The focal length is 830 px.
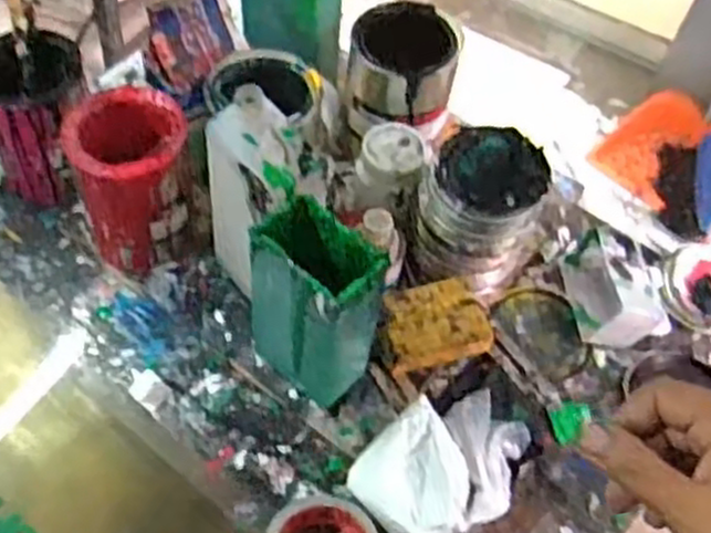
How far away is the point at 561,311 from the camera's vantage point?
833 millimetres

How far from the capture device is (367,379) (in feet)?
2.492

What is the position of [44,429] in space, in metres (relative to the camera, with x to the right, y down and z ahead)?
(-0.286, 0.150, 0.736)

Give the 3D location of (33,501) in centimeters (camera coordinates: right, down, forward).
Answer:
(-28.2, 20.6, 69.6)

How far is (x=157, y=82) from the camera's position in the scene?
810 millimetres

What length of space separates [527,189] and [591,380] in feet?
0.675

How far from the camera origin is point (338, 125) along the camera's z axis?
899 millimetres

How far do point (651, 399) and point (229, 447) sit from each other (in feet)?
1.368

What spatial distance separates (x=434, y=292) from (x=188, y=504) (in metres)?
0.294

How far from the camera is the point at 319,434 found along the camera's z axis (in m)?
0.747

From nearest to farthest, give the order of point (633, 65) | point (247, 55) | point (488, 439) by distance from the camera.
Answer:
point (488, 439) < point (247, 55) < point (633, 65)

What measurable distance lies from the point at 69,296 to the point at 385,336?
12.56 inches

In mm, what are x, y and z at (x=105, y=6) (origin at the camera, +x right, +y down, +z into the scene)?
(-577, -597, 1904)

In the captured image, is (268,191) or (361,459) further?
(361,459)

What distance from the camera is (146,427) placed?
2.429 feet

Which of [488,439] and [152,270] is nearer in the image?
[488,439]

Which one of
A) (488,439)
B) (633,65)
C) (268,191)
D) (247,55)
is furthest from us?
(633,65)

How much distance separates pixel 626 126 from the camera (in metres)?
2.148

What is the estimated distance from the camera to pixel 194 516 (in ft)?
2.306

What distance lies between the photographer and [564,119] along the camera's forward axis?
2.162m

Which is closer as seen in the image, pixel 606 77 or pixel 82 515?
pixel 82 515

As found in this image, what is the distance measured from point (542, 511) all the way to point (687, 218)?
148.7 cm

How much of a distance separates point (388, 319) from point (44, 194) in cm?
37.7
